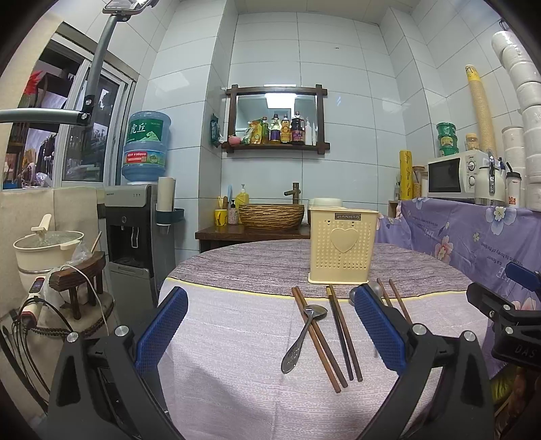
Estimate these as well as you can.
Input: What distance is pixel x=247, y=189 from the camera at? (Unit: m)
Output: 1.487 meters.
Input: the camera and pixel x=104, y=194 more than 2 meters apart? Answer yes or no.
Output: No.
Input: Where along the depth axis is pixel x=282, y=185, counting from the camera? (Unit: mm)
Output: 1470 millimeters.
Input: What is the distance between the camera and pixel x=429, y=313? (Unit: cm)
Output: 24.4 centimeters.
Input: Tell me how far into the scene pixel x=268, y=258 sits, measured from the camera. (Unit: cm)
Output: 60.0 centimeters.
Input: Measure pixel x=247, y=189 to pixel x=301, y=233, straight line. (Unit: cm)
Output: 61.1 centimeters.
